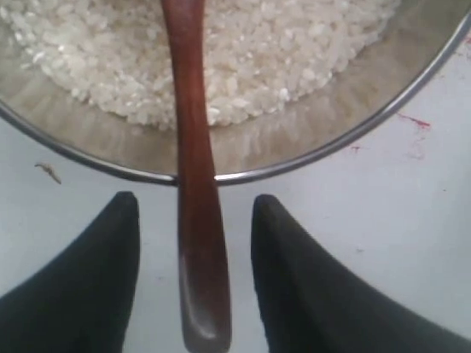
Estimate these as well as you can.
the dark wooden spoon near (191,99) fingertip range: 4 centimetres
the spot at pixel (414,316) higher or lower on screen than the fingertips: Lower
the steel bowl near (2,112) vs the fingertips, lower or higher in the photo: Higher
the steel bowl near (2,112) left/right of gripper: Left
